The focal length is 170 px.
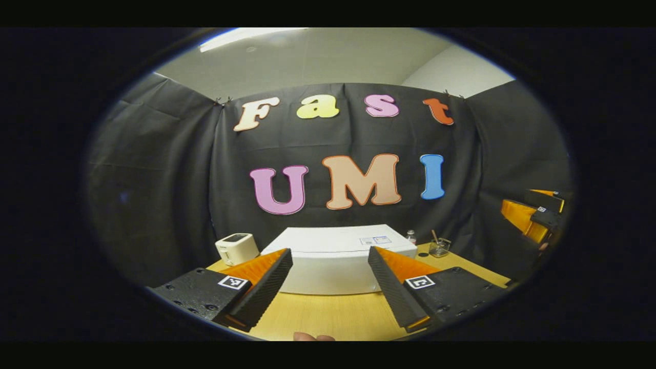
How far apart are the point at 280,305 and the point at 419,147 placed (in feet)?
3.365

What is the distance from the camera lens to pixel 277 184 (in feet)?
2.561

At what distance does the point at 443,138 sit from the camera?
77.9 cm

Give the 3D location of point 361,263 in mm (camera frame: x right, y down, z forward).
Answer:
(90, 237, 400)

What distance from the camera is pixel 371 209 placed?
76.9 cm

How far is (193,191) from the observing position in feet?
2.277

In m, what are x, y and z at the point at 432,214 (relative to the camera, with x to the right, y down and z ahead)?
(0.577, 0.170, 0.760)

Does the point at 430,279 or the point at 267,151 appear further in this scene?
the point at 267,151

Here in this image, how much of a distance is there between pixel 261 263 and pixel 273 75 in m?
2.060

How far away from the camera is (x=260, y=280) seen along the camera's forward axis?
0.082 meters

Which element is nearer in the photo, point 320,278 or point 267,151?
point 320,278

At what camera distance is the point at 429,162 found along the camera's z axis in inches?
30.21

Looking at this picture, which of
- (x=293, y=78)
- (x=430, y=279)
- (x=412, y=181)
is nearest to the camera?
(x=430, y=279)

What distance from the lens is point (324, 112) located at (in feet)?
2.566

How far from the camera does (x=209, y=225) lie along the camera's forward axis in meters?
0.788

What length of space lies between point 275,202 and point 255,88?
5.633 feet

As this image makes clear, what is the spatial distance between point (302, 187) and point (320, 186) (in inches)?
3.39

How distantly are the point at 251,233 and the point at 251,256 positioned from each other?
0.146 m

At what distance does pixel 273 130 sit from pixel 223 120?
1.304ft

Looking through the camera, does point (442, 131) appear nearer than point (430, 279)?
No

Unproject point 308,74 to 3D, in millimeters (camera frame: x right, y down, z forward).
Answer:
(-236, -1528, 1482)

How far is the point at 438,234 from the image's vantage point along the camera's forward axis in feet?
2.425

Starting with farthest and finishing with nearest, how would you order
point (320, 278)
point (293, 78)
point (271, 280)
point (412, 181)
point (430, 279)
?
point (293, 78), point (412, 181), point (320, 278), point (271, 280), point (430, 279)
